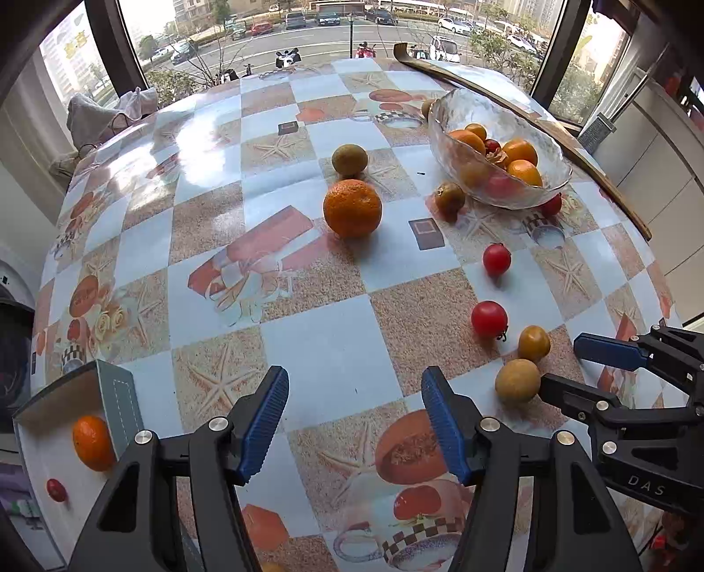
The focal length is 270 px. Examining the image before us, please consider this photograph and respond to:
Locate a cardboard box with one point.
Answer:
(117, 397)

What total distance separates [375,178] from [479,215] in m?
0.086

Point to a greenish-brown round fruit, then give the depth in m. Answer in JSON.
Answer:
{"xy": [349, 159], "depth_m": 0.180}

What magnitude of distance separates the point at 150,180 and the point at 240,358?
0.226 m

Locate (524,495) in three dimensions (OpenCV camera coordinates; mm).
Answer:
(106, 121, 111)

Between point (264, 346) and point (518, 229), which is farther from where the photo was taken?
point (518, 229)

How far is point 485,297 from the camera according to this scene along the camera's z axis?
16.0 centimetres

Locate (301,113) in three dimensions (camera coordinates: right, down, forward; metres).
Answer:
(-0.057, -0.200, 0.235)

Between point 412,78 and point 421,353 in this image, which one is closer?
point 421,353

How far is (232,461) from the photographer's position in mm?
62

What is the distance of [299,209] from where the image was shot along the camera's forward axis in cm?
18.3

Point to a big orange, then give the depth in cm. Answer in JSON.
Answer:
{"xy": [353, 208], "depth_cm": 14.9}

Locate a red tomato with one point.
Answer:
(56, 490)

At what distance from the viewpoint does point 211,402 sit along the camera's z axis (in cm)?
13.3

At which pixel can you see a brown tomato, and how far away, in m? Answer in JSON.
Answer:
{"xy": [448, 199], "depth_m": 0.172}

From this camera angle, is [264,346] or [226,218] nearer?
[264,346]

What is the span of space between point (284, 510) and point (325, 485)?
0.096 feet

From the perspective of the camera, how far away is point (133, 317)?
5.93 inches

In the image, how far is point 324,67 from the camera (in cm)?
27.5

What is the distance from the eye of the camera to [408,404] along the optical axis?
0.447ft

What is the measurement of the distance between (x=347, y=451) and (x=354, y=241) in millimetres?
126

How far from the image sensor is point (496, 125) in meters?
0.196
